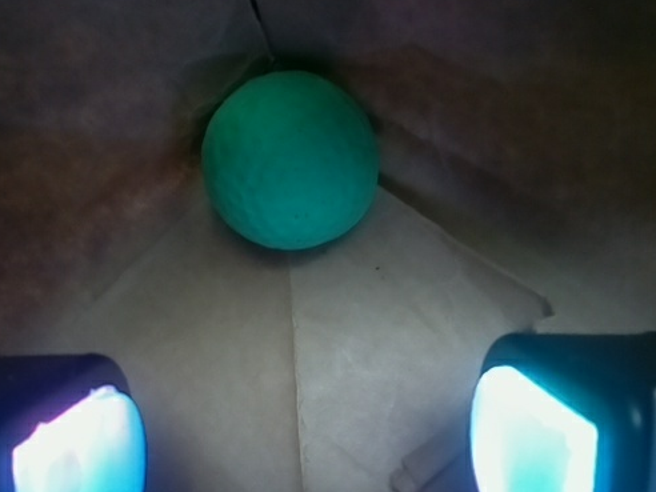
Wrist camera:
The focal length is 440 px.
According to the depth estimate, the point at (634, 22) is three inches from the camera.
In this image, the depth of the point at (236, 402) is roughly four inches.
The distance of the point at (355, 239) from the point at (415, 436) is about two inches.
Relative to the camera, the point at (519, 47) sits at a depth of three inches.
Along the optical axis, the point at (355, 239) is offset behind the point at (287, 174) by one inch.
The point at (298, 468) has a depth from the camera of four inches.
